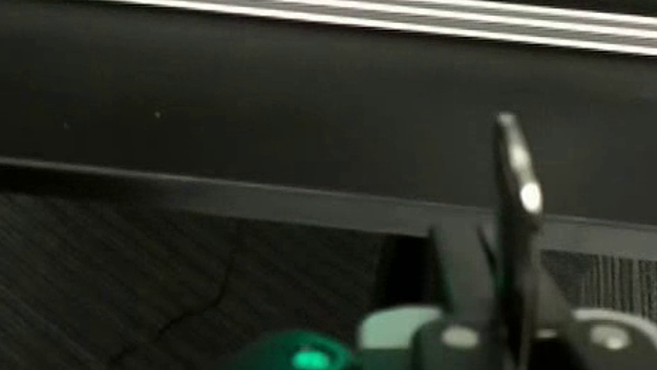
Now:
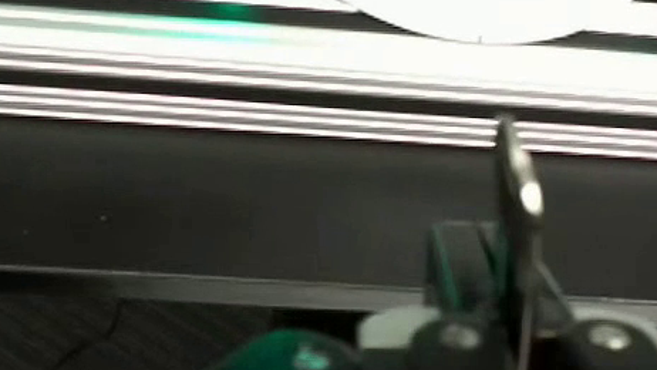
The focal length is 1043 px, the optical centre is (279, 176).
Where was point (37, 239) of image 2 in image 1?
[81, 136]
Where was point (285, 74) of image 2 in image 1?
out of view
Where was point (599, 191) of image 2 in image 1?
out of view
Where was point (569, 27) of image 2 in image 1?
out of view
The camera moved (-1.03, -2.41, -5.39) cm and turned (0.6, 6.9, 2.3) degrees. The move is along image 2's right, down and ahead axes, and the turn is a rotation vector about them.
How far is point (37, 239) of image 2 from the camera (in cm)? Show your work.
In image 1: (81, 136)
Lens distortion: small
Corrected for the turn = (81, 136) rotated by (-0.6, -6.9, -2.3) degrees = (-54, 157)
Disparity in x = -54 - 37 = -91 px
Pixels from centre = -54 - 279 = -333 px
Depth = (focal length * move right - pixels from centre * move ahead) / disparity = (1043 * (-1.03) - (-333) * (-5.39)) / (-91) = (-1074.29 - 1794.87) / (-91) = -2869.16 / (-91) = 31.5 cm
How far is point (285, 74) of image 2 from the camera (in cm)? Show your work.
In image 1: out of view, so can't triangulate
Depth: about 31.6 cm
